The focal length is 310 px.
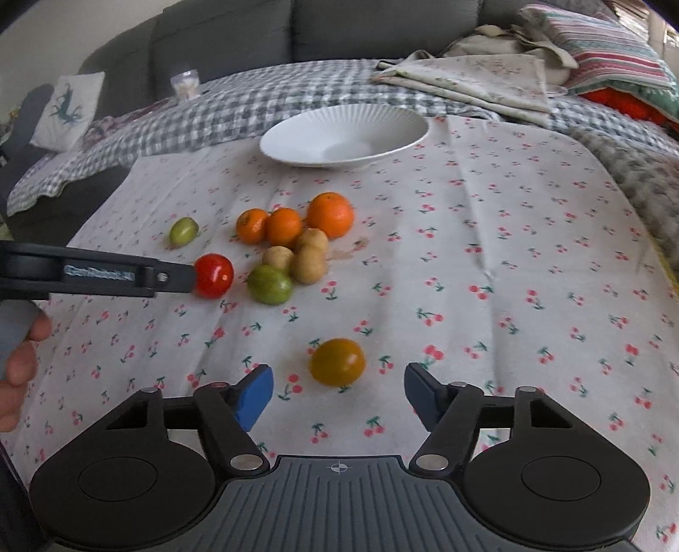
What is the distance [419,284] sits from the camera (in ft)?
0.741

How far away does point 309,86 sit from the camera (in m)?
0.472

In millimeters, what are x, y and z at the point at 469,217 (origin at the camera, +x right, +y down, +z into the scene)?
(121, -71, 274)

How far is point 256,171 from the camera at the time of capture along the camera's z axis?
0.389m

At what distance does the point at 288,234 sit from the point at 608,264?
11.26 inches

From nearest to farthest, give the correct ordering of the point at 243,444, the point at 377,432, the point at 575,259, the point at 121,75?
the point at 243,444, the point at 377,432, the point at 575,259, the point at 121,75

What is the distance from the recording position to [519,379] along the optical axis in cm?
16.6

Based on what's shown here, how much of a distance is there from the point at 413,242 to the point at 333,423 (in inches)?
6.27

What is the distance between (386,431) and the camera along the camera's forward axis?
0.161 metres

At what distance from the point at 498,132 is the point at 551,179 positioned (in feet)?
0.414

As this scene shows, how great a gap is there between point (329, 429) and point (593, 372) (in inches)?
6.84

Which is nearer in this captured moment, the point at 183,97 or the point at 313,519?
the point at 313,519

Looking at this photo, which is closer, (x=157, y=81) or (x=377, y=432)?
(x=377, y=432)

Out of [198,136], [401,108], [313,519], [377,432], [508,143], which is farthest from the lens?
[198,136]

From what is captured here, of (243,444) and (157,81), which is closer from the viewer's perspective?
(243,444)

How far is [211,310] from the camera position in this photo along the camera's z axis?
0.240m

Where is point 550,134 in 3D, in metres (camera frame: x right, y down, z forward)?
(0.307, -0.232, 0.346)

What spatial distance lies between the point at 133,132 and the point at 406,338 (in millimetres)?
705

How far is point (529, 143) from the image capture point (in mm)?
346

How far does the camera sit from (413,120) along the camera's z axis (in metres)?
0.367

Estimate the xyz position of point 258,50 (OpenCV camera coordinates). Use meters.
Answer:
(-0.264, -0.781, 0.775)

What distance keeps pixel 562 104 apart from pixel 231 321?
24.08 inches

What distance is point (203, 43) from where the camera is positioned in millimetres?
768
